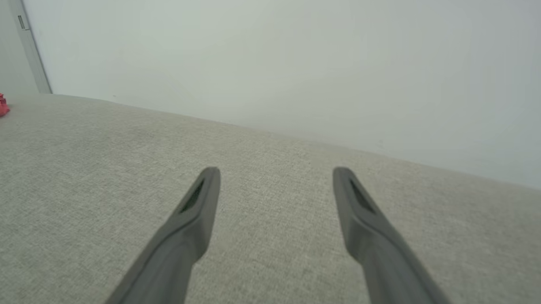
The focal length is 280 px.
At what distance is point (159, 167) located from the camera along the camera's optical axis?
24.0cm

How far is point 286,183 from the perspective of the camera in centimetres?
22.5

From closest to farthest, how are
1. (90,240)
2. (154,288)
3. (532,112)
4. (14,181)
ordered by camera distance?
(154,288)
(90,240)
(14,181)
(532,112)

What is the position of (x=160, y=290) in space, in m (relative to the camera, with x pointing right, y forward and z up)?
(-0.026, 0.065, -0.033)

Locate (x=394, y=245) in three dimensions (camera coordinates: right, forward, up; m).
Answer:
(0.032, 0.070, -0.024)

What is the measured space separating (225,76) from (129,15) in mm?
257

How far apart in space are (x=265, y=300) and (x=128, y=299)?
85 mm

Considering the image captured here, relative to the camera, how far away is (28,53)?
2.436 feet

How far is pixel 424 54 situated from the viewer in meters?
0.395

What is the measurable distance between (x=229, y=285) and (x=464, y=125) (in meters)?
0.421

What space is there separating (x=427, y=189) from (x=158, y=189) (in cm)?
21.4

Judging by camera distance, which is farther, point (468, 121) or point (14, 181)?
point (468, 121)

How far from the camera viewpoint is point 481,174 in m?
0.419

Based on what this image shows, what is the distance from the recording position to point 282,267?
0.148 meters

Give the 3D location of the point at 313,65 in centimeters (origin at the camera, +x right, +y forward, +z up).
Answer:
(7.1, 46.8, 14.5)

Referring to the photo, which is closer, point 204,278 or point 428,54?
point 204,278

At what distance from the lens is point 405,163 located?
276 mm

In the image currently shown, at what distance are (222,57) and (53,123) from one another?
0.300 metres

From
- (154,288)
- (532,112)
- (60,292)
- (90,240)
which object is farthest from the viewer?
(532,112)

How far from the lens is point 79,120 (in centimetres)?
35.2

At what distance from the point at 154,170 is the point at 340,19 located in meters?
0.351

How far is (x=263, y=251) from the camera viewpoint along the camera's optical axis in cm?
15.7
